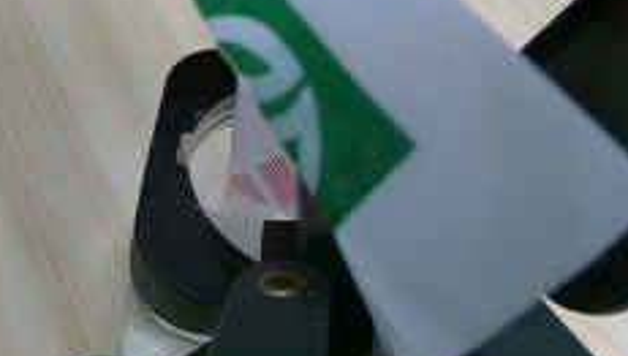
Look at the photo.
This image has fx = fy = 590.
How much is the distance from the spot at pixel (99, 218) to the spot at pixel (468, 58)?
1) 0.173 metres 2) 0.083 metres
1)
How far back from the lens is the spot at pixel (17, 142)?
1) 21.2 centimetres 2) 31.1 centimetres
1)
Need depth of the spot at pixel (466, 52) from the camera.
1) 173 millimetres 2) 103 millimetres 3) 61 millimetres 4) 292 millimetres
3)
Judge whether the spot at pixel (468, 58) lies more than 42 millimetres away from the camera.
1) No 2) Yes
2)
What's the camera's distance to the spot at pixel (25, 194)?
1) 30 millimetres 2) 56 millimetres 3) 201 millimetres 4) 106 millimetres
3)
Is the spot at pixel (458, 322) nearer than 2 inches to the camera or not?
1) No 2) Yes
1)
